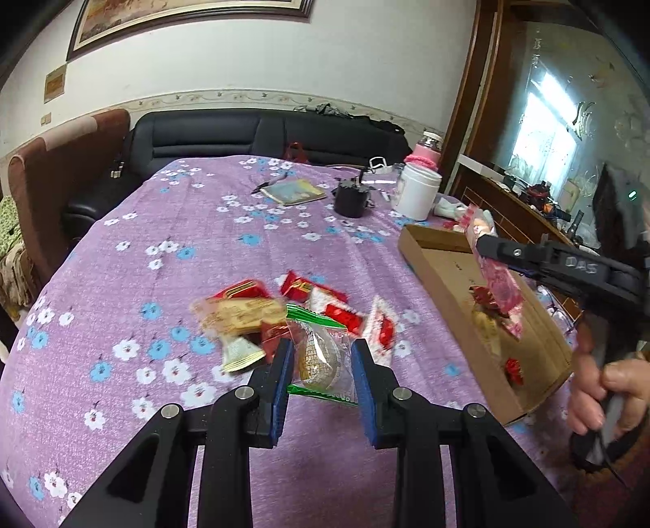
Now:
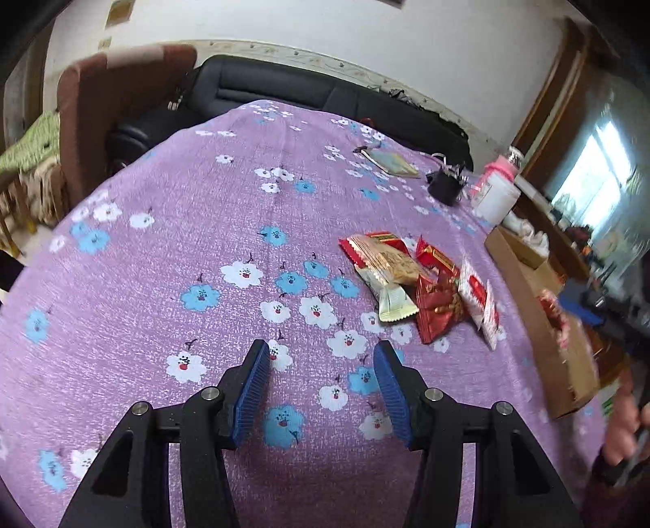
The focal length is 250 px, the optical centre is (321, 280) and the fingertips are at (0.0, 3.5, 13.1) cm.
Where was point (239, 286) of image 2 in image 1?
[123, 359]
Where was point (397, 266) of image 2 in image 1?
[230, 320]
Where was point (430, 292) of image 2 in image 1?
[273, 336]
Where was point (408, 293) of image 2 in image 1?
[253, 340]
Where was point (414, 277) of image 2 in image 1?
[256, 325]
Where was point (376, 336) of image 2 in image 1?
[226, 385]
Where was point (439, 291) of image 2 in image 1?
[282, 333]
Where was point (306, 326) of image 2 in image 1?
[166, 384]
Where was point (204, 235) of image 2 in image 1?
[104, 322]
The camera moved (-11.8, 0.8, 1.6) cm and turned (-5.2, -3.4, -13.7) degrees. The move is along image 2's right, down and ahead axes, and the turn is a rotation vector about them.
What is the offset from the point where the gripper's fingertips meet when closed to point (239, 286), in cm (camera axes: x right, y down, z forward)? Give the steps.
In image 1: (123, 359)
Lens distortion: too large to triangulate
Depth: about 15.6 cm
Right of the camera: about -5.3 cm
Down from the camera: about 0.4 cm
From the fingertips = (right, down, depth) - fingertips = (-5.3, 0.4, 15.6) - (0.0, 3.5, 13.1) = (-5.3, -3.1, 2.5) cm
Between the fingers? no
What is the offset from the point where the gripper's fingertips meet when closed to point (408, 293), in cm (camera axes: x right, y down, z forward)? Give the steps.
In image 1: (253, 340)
Lens distortion: small
With the camera's turn undone = (253, 340) rotated by (5.2, 3.4, 13.7) degrees = (260, 301)
Disparity in x = 260 - 408 = -148 px
Pixels from centre = 260 - 321 = -61 px
Depth = (focal length * move right - pixels from centre * move ahead) / disparity = (250 * (-11.8) - (-61) * 1.6) / (-148) = (-2950 - (-97.6)) / (-148) = -2852.4 / (-148) = 19.3 cm
Right of the camera: about 7.1 cm
Down from the camera: about 1.0 cm
From the fingertips = (right, down, depth) - fingertips = (7.1, 1.0, 19.3) - (0.0, 3.5, 13.1) = (7.1, -2.5, 6.2) cm
Between the fingers? no
